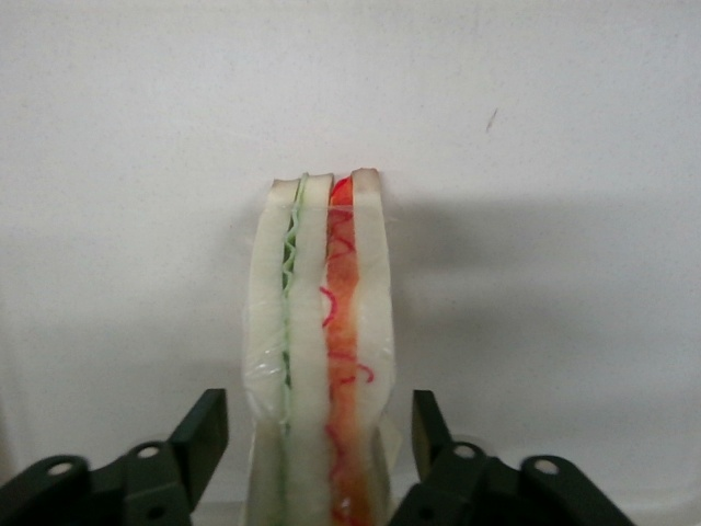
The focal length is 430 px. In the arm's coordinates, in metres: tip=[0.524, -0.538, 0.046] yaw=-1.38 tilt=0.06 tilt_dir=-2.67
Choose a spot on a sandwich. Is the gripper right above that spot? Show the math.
Sandwich: at (322, 352)
Going straight down, the gripper lands at: (321, 404)
Offset right in the image ≈ 0.003 m
Offset up in the image ≈ 0.037 m
Image right, in the arm's axes = (cos(yaw), sin(yaw)) = (cos(-1.38), sin(-1.38)) = (0.190, -0.982)
Image up, in the arm's axes = (-sin(yaw), cos(yaw)) = (0.982, 0.190)
Move = offset right × image right + offset up × image up = 0.003 × (0.190, -0.982) + 0.037 × (0.982, 0.190) = (0.037, 0.004) m
New position = tip + move = (0.524, -0.538) + (0.037, 0.004) = (0.561, -0.534) m
Length of the move = √(0.037² + 0.004²) = 0.037 m
Lined up (within 0.02 m)? 0.037 ≥ 0.02, so no
